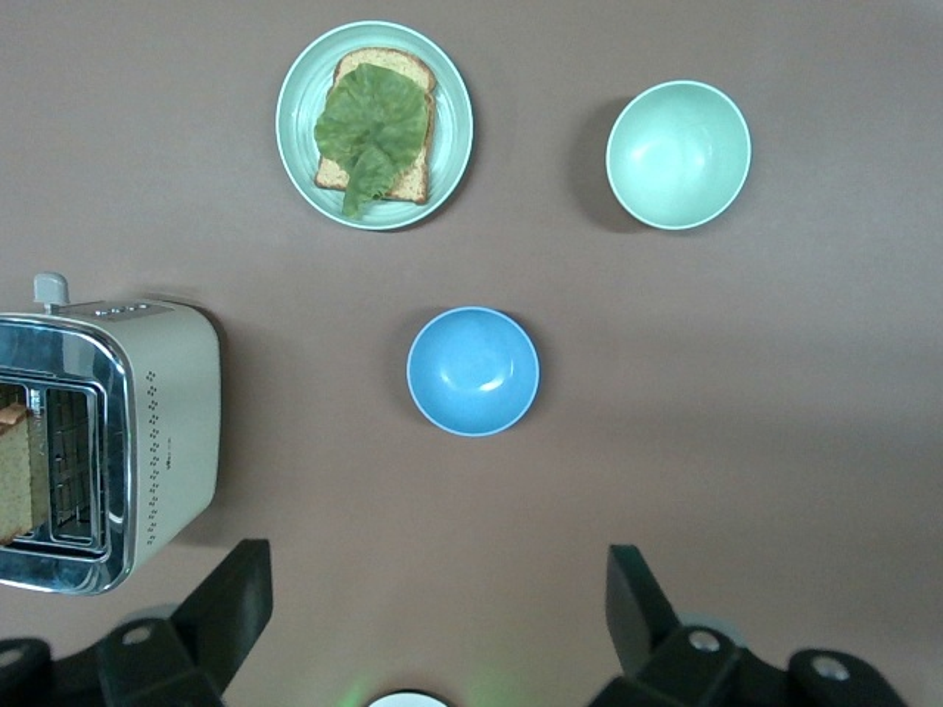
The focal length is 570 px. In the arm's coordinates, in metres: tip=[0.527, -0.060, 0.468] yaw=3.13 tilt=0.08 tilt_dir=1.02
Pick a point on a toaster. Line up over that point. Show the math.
Toaster: pixel (111, 442)
Going straight down, the gripper lands at: (483, 352)
Gap right in the image ≈ -0.313 m
Gap up in the image ≈ -0.050 m
Image right, in the arm's axes = (cos(yaw), sin(yaw)) = (cos(3.13), sin(3.13)) = (-1.000, 0.012)
Image up, in the arm's axes = (-sin(yaw), cos(yaw)) = (-0.012, -1.000)
Move = gap right * image right + gap up * image up = -0.313 * (-1.000, 0.012) + (-0.050) * (-0.012, -1.000) = (0.314, 0.046) m
Target = tip + move = (0.527, -0.060) + (0.314, 0.046) = (0.841, -0.014) m
Length of the move = sqrt(0.314^2 + 0.046^2) = 0.317 m
Lined up to begin with (within 0.02 m)? 0.317 >= 0.02, so no
